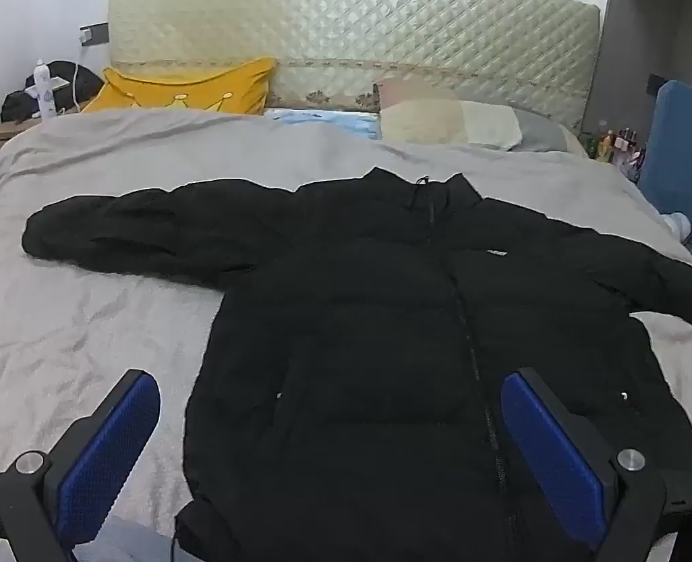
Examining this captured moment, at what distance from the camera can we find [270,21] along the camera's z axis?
3.718ft

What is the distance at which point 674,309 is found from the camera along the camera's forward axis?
55.4cm

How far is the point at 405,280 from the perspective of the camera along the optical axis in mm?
532

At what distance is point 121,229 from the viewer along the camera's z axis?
55.6 cm

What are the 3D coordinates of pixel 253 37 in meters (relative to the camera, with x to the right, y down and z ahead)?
(-0.299, -0.795, 1.164)

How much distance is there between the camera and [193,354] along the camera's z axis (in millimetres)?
470

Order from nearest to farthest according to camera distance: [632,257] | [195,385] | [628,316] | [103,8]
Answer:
[195,385], [628,316], [632,257], [103,8]

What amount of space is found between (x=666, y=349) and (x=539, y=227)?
320mm

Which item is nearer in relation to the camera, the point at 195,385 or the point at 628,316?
the point at 195,385

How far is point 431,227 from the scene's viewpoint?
2.235ft

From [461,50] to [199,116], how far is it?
859 millimetres

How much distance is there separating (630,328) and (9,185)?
128.1 cm

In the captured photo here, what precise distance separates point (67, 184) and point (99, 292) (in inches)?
16.34

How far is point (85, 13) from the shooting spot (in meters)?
1.131

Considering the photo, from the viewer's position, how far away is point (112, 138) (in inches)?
36.33

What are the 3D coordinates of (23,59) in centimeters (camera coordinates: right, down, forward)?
(-134.2, -89.5, 113.7)

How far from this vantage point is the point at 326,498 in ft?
0.986

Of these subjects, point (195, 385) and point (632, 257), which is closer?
point (195, 385)

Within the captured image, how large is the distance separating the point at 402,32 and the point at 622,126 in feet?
3.140

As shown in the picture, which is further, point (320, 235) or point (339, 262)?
point (320, 235)

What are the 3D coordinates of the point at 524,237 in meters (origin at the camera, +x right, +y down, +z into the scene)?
(0.310, -0.071, 0.668)

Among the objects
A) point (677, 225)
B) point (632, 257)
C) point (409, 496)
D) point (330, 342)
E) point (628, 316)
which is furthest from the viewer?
point (677, 225)

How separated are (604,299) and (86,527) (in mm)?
643
